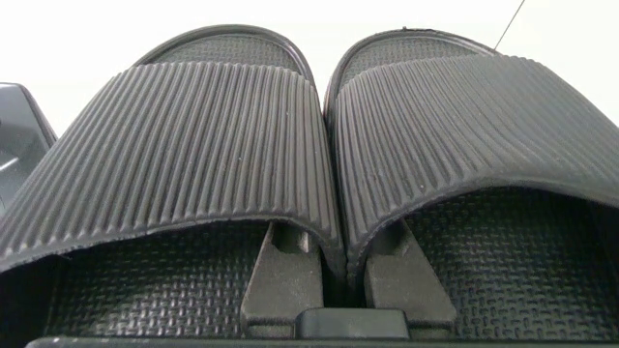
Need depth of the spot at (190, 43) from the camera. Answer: 6.4 inches
